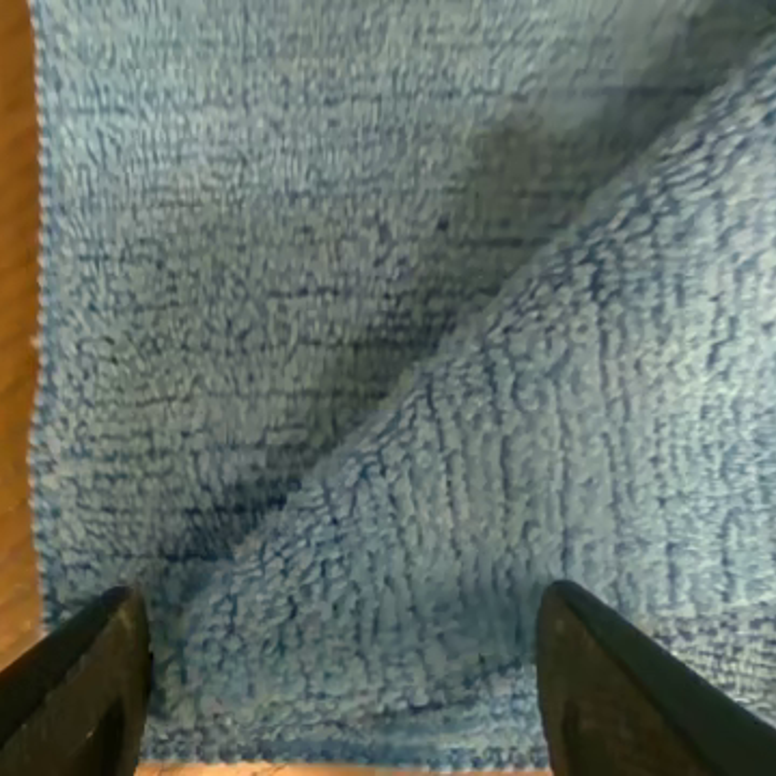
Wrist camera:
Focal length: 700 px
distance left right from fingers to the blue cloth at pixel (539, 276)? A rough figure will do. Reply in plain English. Measured left/right from the fingertips, the blue cloth at pixel (539, 276) sits 3 centimeters to the right.
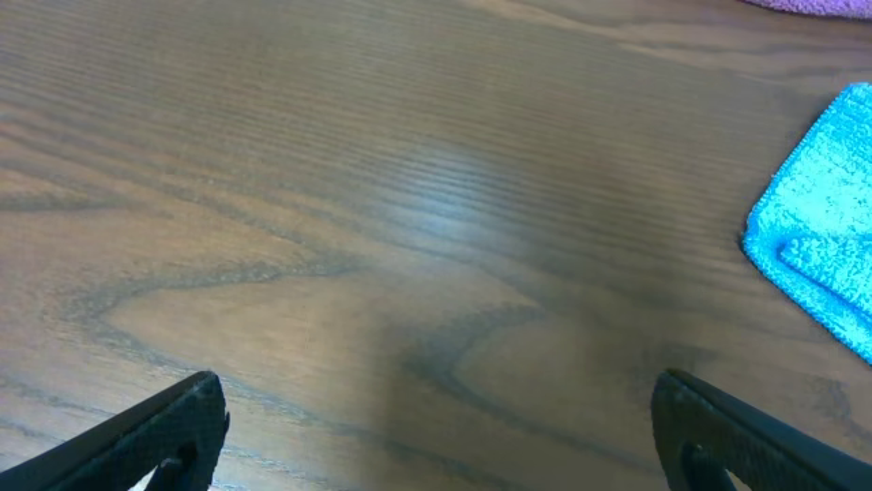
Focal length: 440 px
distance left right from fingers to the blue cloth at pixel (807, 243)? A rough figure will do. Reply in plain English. Measured left/right from the fingertips, the blue cloth at pixel (807, 243) sits 18 centimeters to the right.
